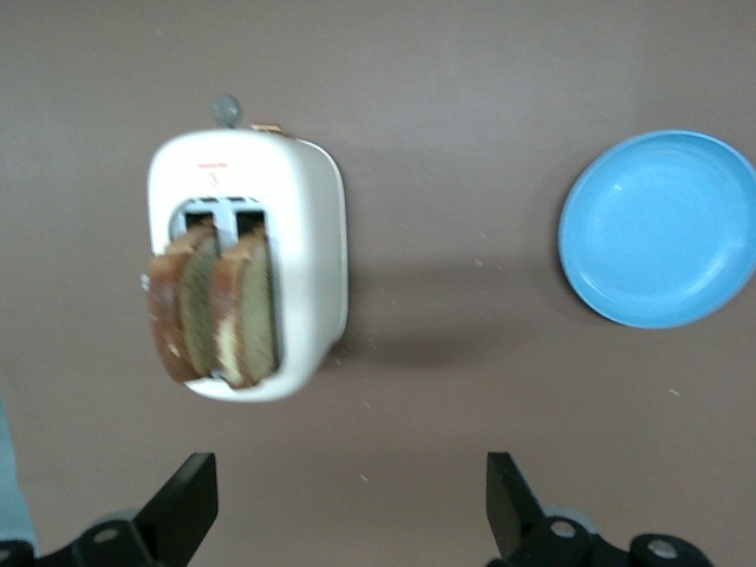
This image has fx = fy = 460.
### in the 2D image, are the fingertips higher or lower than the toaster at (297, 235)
Lower

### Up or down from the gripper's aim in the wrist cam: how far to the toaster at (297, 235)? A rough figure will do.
Up 9 cm

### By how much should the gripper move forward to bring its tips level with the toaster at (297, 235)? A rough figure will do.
20 cm

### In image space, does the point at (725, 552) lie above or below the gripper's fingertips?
Below

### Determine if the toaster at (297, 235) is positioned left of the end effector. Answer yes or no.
Yes

